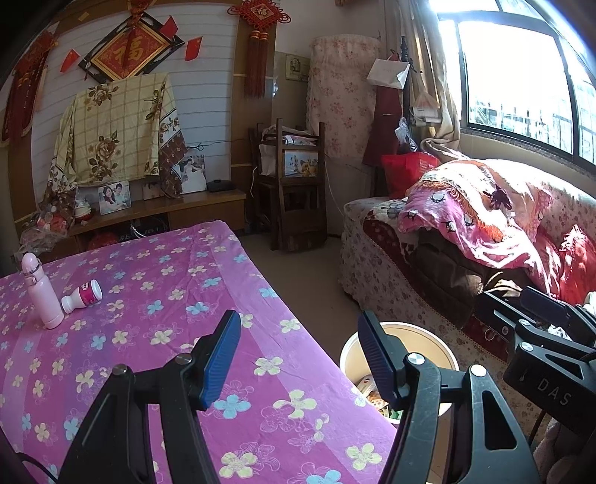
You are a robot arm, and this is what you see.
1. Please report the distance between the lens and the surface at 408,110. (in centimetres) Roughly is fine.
Approximately 117 cm.
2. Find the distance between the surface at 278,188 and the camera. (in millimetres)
Approximately 1423 mm.
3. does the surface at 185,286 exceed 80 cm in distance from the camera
Nope.
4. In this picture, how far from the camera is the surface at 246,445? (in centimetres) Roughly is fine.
Approximately 18 cm.
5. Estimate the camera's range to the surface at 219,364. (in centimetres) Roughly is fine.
Approximately 8 cm.
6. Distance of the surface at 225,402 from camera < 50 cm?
Yep.
